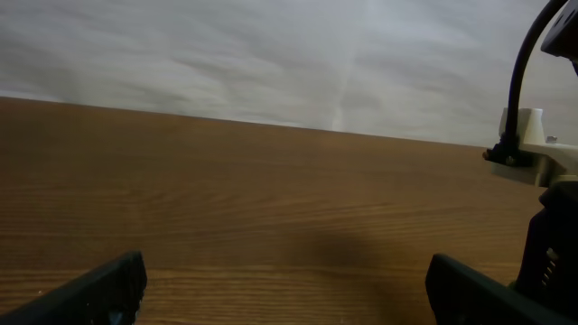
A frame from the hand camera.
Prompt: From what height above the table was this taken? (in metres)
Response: It's 0.253 m up.

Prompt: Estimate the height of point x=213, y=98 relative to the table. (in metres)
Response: Its height is 0.040 m.

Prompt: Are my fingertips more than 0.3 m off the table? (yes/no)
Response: No

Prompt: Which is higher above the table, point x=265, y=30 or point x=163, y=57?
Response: It's point x=265, y=30.

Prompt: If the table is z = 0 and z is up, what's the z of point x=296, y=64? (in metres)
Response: Its height is 0.133 m.

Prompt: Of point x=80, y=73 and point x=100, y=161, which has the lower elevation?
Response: It's point x=100, y=161.

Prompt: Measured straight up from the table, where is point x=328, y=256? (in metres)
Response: Its height is 0.000 m.

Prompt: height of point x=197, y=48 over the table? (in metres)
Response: Its height is 0.132 m.

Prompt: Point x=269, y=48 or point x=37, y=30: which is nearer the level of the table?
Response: It's point x=37, y=30.

